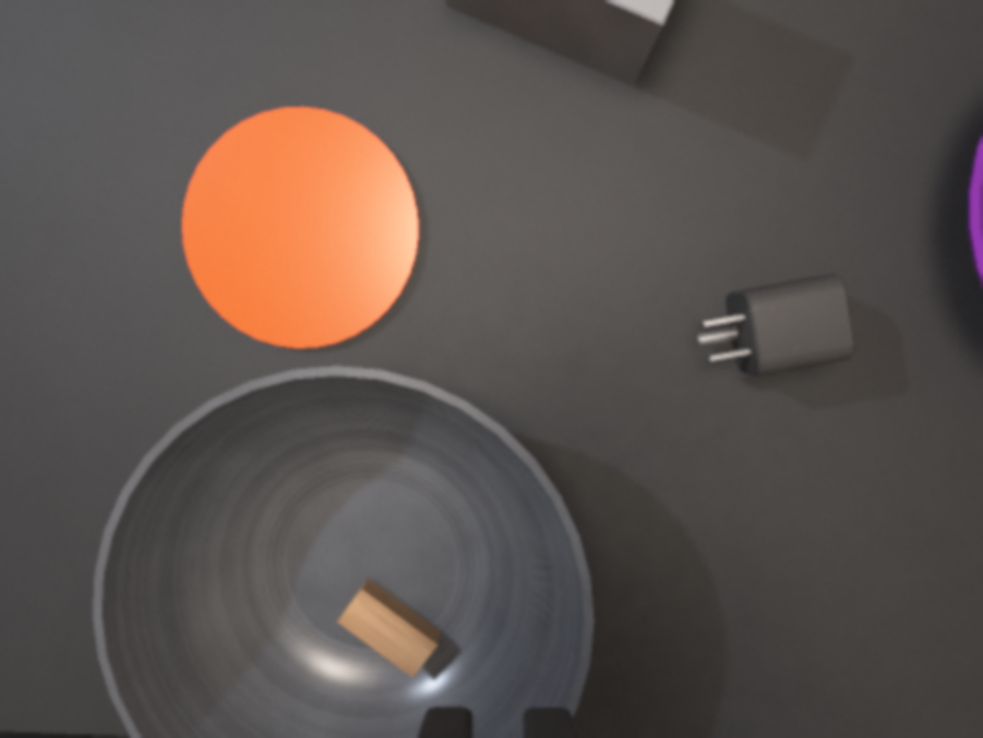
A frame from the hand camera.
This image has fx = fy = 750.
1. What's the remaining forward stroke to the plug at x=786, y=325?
15.3 cm
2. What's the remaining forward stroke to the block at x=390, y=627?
16.5 cm
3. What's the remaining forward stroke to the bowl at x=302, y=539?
18.1 cm
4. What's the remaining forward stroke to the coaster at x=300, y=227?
18.7 cm
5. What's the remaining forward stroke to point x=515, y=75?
19.1 cm
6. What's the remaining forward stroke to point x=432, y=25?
19.3 cm
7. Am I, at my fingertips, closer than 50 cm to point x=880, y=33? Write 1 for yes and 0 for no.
1
